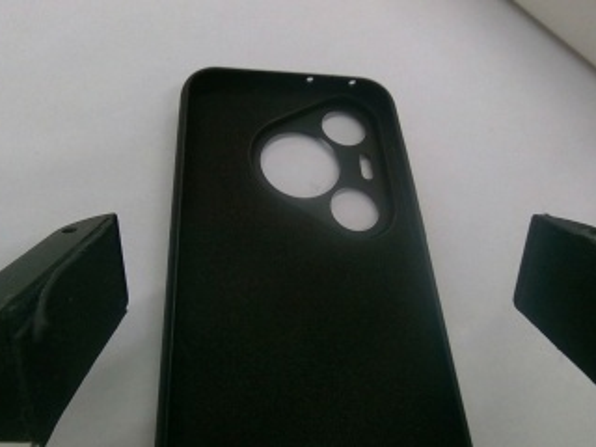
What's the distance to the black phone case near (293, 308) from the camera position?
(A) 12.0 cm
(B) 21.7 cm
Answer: (A)
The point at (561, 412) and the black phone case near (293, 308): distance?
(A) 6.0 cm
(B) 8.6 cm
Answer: (B)
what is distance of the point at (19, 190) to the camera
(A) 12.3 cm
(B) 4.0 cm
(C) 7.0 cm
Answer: (A)
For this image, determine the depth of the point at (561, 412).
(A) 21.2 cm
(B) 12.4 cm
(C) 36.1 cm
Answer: (B)
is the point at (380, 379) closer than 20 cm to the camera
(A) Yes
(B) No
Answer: (A)
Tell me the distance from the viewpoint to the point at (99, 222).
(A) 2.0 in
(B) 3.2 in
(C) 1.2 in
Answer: (B)
